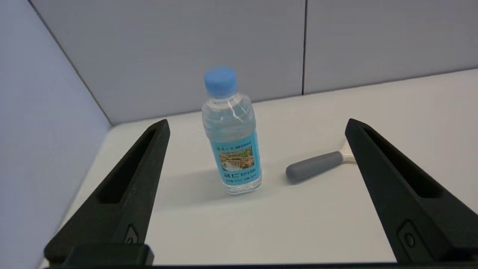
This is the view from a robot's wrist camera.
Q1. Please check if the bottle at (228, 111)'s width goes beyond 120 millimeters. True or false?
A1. false

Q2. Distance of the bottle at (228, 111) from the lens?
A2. 25.2 centimeters

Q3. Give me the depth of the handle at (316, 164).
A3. 33.9 centimeters

